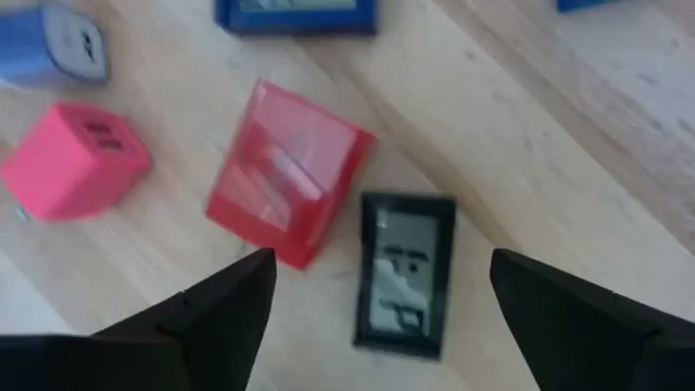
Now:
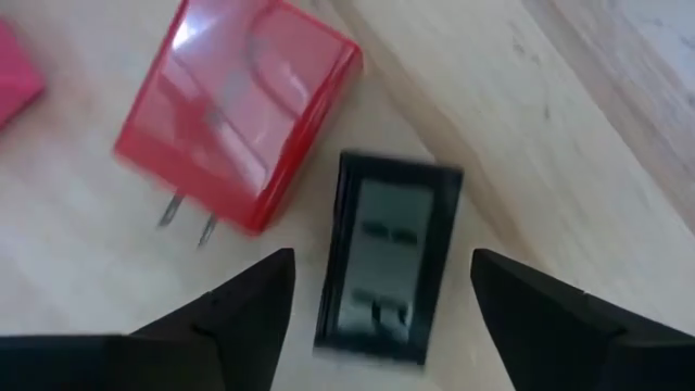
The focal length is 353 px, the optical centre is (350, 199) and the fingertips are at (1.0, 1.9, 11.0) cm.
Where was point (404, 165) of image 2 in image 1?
[412, 199]
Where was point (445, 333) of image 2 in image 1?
[458, 330]
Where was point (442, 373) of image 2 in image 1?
[458, 360]
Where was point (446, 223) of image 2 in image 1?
[448, 242]
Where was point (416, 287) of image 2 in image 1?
[430, 293]
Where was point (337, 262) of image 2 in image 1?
[365, 278]
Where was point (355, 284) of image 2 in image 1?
[381, 294]
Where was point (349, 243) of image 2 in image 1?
[373, 263]
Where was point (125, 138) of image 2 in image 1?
[214, 205]
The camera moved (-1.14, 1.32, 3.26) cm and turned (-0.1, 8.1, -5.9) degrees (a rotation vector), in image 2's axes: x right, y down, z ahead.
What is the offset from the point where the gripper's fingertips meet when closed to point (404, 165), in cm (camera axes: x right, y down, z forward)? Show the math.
Match in image 1: (412, 199)
Lens distortion: small
Corrected for the turn = (412, 199) rotated by (0.1, -8.1, 5.9) degrees = (361, 202)
Shift in x = 361 - 404 = -43 px
Pixels from centre = 361 - 350 = 11 px
Depth = (focal length * move right - pixels from centre * move ahead) / shift = (353 * (-1.14) - 11 * 3.26) / (-43) = (-402.42 - 35.86) / (-43) = -438.28 / (-43) = 10.2 cm
Right of the camera = (x - centre x) * depth / focal length = (404 - 350) * 10.2 / 353 = 1.6 cm
Down from the camera = (y - centre y) * depth / focal length = (165 - 199) * 10.2 / 353 = -1.0 cm
Offset = (right, down, depth) - fingertips = (1.6, -1.0, 10.2) - (1.0, 1.9, 11.0) = (0.6, -2.9, -0.8) cm
Is that point where the fingertips would close? no
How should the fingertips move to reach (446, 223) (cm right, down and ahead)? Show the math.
Match in image 1: (448, 242)
Lens distortion: small
Corrected for the turn = (448, 242) rotated by (0.1, -8.1, 5.9) degrees = (391, 247)
Shift in x = 391 - 446 = -55 px
Pixels from centre = 391 - 350 = 41 px
Depth = (focal length * move right - pixels from centre * move ahead) / shift = (353 * (-1.14) - 41 * 3.26) / (-55) = (-402.42 - 133.66) / (-55) = -536.08 / (-55) = 9.7 cm
Right of the camera = (x - centre x) * depth / focal length = (446 - 350) * 9.7 / 353 = 2.6 cm
Down from the camera = (y - centre y) * depth / focal length = (223 - 199) * 9.7 / 353 = 0.7 cm
Offset = (right, down, depth) - fingertips = (2.6, 0.7, 9.7) - (1.0, 1.9, 11.0) = (1.6, -1.2, -1.3) cm
Is that point where the fingertips would close? maybe
